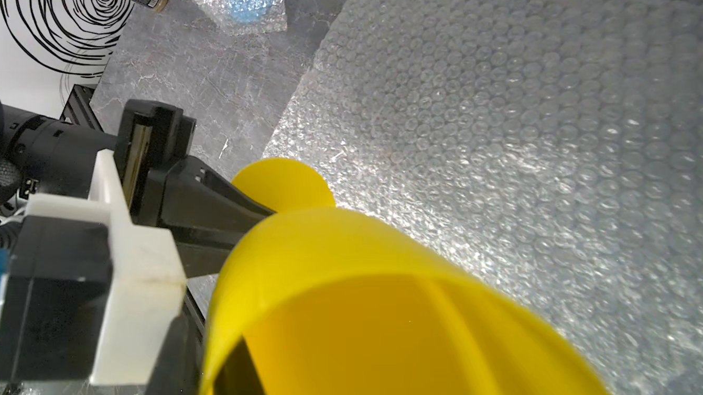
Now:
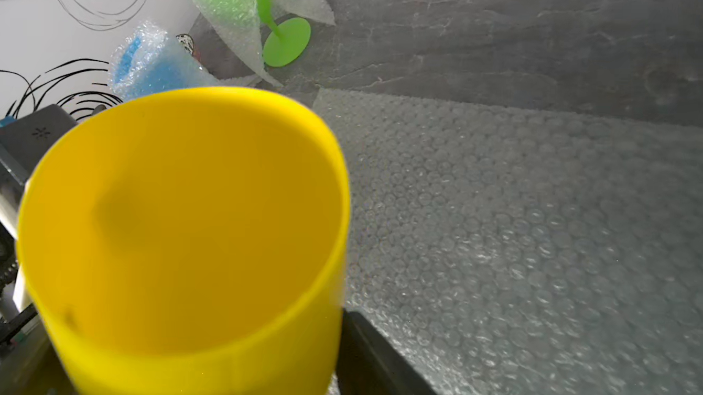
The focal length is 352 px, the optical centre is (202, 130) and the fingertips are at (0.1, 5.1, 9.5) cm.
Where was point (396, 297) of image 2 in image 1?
[424, 193]
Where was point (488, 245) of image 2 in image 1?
[541, 157]
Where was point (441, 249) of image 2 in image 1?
[485, 153]
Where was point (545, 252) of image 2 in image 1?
[606, 171]
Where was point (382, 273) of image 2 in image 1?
[414, 169]
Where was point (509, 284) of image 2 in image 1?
[551, 197]
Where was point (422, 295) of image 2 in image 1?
[453, 195]
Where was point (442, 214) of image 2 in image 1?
[497, 117]
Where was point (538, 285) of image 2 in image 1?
[583, 202]
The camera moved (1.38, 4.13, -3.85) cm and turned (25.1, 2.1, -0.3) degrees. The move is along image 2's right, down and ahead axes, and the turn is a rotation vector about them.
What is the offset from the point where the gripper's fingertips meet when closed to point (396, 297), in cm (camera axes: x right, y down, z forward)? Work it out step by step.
In image 1: (424, 193)
Lens distortion: small, but non-square pixels can throw off triangulation
Estimated depth ≈ 28.1 cm
Right of the camera ≈ 15.6 cm
Down from the camera ≈ 12.4 cm
Offset = (right, down, depth) - fingertips = (15.6, 12.4, 28.1) - (0.1, 5.1, 9.5) = (15.5, 7.3, 18.6) cm
Between the fingers? no
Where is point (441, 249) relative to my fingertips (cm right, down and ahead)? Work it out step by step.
In image 1: (485, 153)
Lens distortion: small, but non-square pixels can throw off triangulation
Estimated depth ≈ 27.4 cm
Right of the camera ≈ 18.7 cm
Down from the camera ≈ 8.6 cm
Offset = (right, down, depth) - fingertips = (18.7, 8.6, 27.4) - (0.1, 5.1, 9.5) = (18.6, 3.5, 17.9) cm
Between the fingers? no
